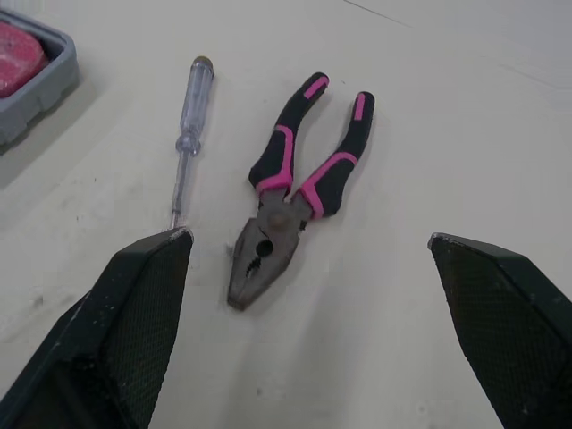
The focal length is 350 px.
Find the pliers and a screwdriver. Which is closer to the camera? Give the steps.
Pliers: at (266, 243), depth ≈ 15.9 cm
Screwdriver: at (188, 145), depth ≈ 18.9 cm
Depths: 15.9 < 18.9
Closer: pliers
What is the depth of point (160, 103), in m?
0.210
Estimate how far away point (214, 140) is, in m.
0.201
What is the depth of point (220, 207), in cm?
17.8
